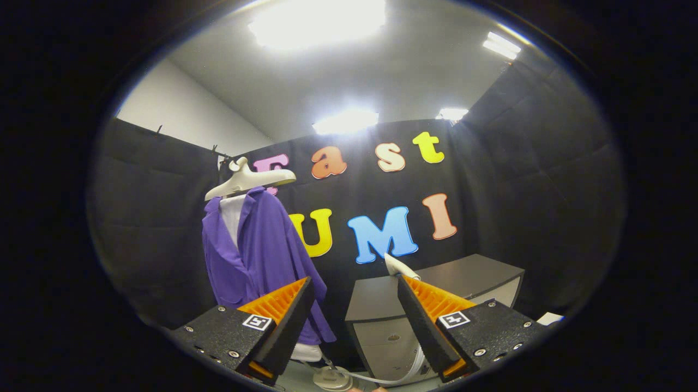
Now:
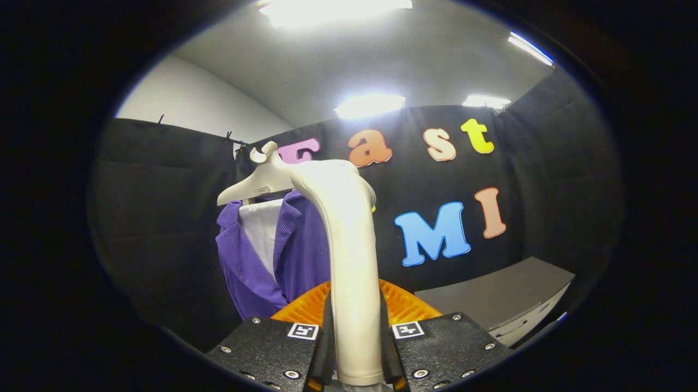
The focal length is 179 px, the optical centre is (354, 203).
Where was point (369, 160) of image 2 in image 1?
[327, 173]
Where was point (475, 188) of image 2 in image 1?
[423, 194]
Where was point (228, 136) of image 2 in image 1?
[214, 149]
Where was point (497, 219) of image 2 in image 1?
[446, 222]
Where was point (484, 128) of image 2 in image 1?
[436, 140]
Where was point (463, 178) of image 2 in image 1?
[411, 186]
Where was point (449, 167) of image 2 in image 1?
[397, 177]
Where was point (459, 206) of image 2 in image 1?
[404, 210]
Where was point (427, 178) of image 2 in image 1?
[377, 187]
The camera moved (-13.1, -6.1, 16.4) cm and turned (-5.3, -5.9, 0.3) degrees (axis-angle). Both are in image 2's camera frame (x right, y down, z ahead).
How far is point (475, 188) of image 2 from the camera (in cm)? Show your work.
In image 1: (423, 194)
Lens distortion: too large to triangulate
Estimated depth ≈ 78.0 cm
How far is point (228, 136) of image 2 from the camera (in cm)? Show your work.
In image 1: (214, 149)
Lens distortion: too large to triangulate
Estimated depth ≈ 93.7 cm
